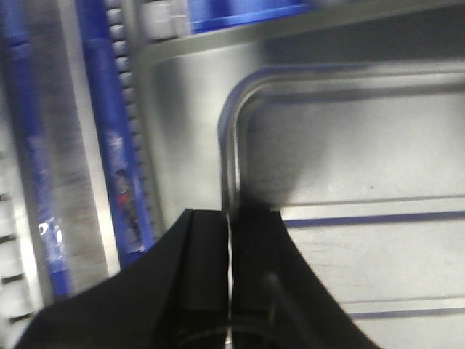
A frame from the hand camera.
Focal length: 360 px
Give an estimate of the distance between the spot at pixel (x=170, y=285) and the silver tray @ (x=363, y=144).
The direct distance between the spot at pixel (x=170, y=285) and the silver tray @ (x=363, y=144) works out to 8.6 cm.

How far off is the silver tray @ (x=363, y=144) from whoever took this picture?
The estimated depth of the silver tray @ (x=363, y=144) from the camera is 12.6 cm.

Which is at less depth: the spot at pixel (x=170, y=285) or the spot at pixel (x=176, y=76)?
Out of the spot at pixel (x=170, y=285) and the spot at pixel (x=176, y=76), closest to the camera is the spot at pixel (x=170, y=285).

